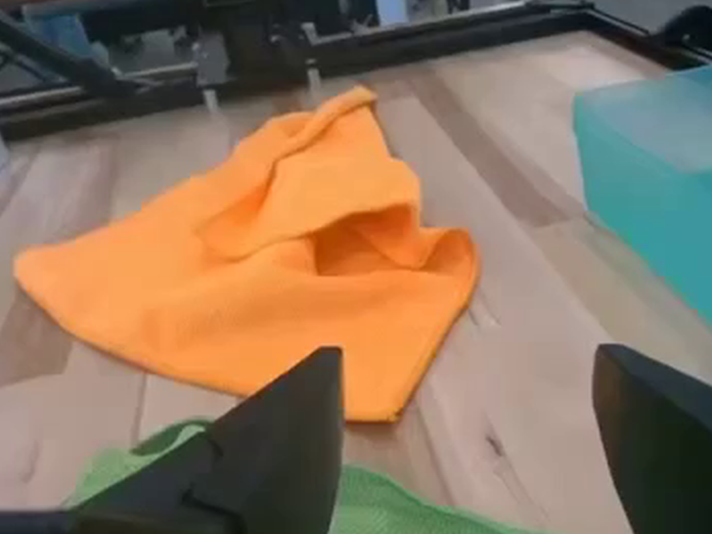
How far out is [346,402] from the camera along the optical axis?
297 millimetres

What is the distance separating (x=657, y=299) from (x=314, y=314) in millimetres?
174

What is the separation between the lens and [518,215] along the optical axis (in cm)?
40.8

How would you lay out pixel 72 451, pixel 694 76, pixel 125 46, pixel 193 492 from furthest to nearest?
1. pixel 125 46
2. pixel 694 76
3. pixel 72 451
4. pixel 193 492

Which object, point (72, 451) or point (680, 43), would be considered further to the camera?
point (680, 43)

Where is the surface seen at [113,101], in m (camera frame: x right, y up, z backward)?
(-0.245, 0.169, -0.694)

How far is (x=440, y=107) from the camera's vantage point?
1.919ft

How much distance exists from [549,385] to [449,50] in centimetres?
51.9

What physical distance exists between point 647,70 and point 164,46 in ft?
2.16

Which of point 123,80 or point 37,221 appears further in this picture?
point 123,80

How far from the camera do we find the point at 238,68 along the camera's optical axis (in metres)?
0.69

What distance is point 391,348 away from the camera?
1.055ft

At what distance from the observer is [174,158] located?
583mm

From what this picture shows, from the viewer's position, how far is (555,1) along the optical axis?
770mm

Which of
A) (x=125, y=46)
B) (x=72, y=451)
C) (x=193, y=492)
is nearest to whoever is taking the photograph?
(x=193, y=492)

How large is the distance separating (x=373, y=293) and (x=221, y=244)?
0.384 feet

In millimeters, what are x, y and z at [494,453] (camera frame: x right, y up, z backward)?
(55, -74, -263)

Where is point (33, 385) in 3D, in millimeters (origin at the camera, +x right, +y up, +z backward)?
(-162, -60, -349)

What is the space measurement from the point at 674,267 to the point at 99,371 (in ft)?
0.97

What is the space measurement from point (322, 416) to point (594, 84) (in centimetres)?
56.6

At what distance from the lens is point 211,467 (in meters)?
0.07

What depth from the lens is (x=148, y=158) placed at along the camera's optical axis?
592mm

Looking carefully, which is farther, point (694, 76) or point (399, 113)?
point (399, 113)
